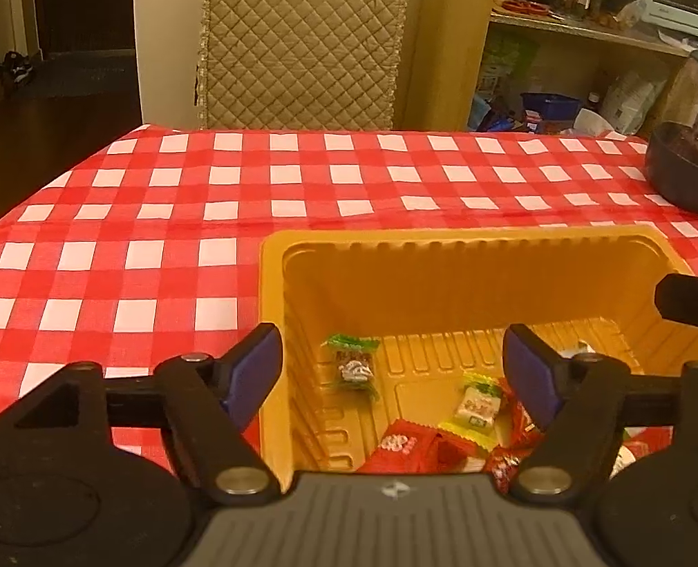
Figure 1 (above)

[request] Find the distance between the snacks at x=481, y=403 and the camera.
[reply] 10.7 inches
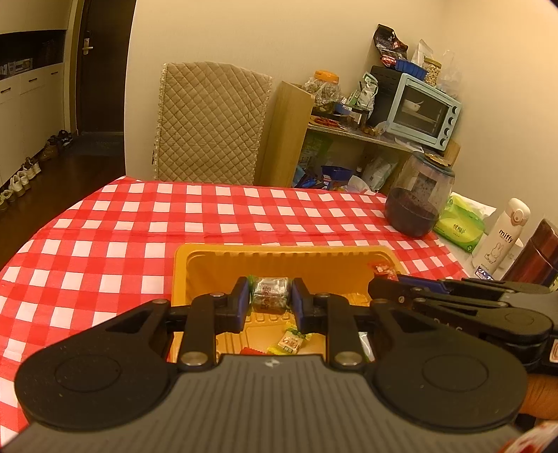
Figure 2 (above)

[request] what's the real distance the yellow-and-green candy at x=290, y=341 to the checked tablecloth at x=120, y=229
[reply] 11.0 inches
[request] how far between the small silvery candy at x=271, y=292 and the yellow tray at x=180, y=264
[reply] 5.2 inches
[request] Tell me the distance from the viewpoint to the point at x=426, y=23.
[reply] 38.6 inches
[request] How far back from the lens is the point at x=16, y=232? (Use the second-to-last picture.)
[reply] 13.8 inches
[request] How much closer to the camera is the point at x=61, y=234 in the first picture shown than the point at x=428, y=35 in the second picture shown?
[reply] 26.5 inches
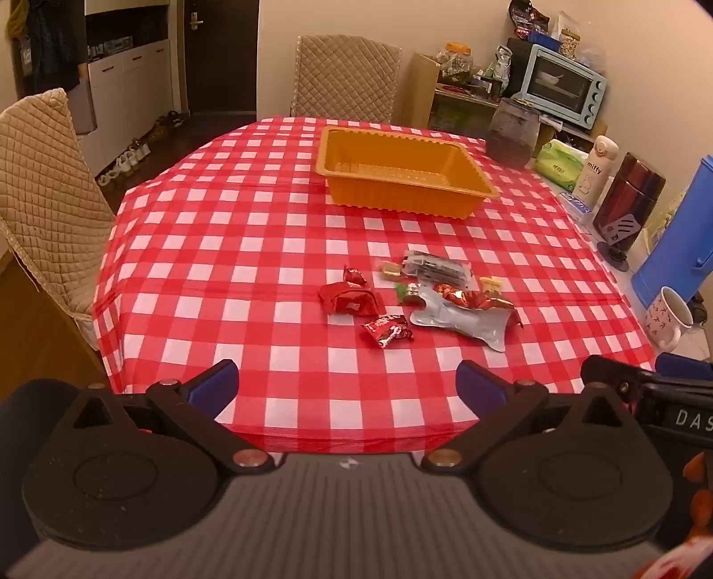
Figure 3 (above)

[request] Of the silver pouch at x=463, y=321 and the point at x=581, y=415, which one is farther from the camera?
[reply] The silver pouch at x=463, y=321
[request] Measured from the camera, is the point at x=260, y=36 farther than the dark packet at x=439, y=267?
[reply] Yes
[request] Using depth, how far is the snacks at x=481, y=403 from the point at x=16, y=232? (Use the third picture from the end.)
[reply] 14.2 inches
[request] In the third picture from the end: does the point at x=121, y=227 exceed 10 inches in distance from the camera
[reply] Yes
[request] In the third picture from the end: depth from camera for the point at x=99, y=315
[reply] 12.3 inches
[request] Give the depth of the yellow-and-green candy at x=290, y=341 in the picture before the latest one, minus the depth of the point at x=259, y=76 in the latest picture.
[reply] -42.6 inches
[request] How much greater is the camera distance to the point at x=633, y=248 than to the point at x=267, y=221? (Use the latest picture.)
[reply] 4.0 inches
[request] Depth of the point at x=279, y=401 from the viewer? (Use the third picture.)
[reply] 10.7 inches
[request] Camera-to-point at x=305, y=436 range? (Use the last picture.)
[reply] 9.9 inches
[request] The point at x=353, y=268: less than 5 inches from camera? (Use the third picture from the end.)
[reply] No
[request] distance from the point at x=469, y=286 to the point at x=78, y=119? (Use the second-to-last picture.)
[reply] 130.2 inches
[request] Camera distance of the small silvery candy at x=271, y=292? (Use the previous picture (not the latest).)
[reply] 5.6 inches
